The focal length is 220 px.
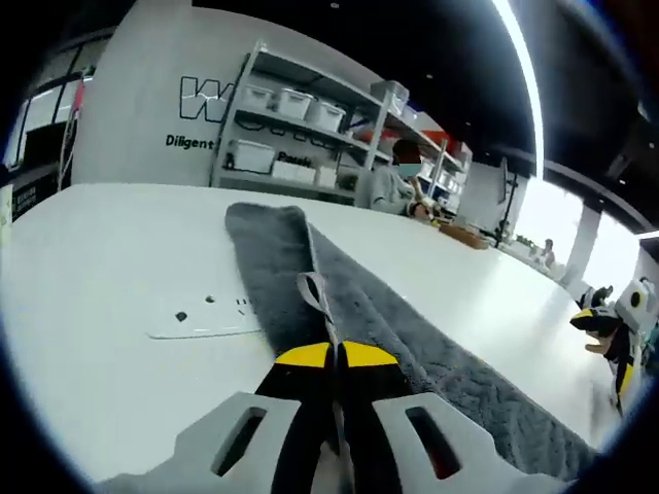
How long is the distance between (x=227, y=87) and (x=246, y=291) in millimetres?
2409

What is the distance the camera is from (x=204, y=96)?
4.947 ft

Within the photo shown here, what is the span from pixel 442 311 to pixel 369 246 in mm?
224

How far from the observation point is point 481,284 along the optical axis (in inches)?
16.56

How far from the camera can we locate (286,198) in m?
0.754

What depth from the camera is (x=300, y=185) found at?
2011 millimetres

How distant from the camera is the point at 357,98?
200.0 centimetres

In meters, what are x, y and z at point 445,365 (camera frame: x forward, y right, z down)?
(0.152, 0.098, 0.104)

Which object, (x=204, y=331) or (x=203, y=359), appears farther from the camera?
(x=204, y=331)

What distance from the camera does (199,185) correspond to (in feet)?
6.273

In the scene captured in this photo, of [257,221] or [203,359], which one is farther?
[257,221]

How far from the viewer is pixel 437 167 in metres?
3.035

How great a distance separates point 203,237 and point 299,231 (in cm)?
15.9

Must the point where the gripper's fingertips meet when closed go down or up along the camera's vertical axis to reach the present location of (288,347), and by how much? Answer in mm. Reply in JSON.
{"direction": "down", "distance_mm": 22}

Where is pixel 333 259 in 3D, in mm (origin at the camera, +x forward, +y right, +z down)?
(312, -1, 19)

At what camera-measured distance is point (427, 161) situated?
117.37 inches

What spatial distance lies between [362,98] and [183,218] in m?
2.318

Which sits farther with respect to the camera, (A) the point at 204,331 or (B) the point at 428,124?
(B) the point at 428,124

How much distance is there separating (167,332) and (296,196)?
8.498ft

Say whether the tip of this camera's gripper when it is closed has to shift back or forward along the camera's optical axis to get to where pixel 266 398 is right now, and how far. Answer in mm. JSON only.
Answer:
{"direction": "back", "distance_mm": 60}

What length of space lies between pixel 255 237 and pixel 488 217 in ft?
20.020

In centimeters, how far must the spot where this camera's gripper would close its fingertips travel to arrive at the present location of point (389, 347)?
7.2

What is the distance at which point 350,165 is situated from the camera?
2861 mm

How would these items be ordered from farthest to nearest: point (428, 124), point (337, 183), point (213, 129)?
point (428, 124) > point (337, 183) > point (213, 129)

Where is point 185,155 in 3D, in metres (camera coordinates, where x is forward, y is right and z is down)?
(1.692, -1.491, -0.917)

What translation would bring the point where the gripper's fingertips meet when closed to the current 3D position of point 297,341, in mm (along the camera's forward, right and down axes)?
(25, -24, 19)

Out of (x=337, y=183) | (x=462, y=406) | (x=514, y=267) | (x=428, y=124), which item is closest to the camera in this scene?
(x=462, y=406)
